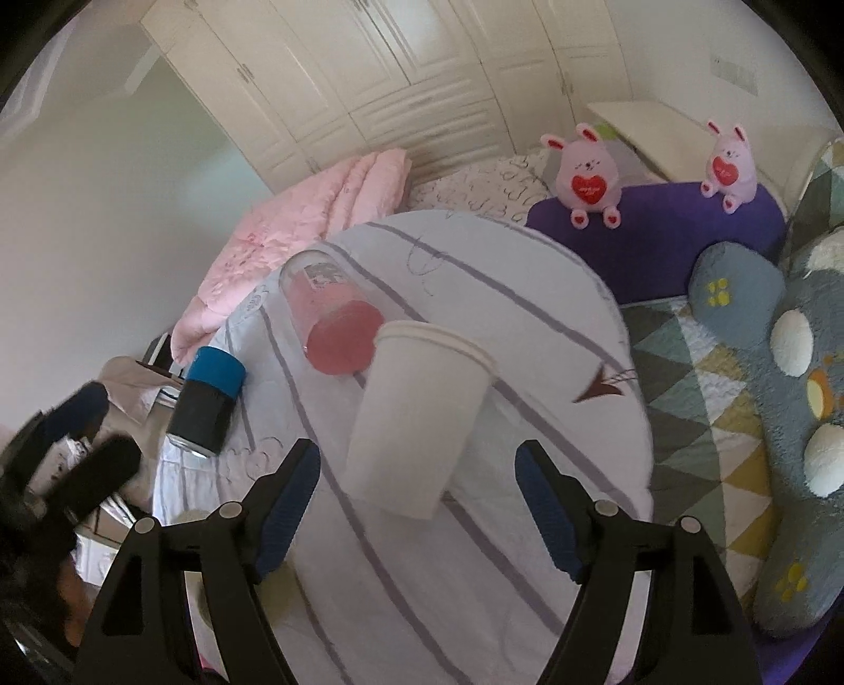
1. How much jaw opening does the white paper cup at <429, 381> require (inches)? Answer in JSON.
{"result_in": 2.3}
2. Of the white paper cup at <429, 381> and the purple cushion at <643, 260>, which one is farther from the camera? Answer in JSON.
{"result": "purple cushion"}
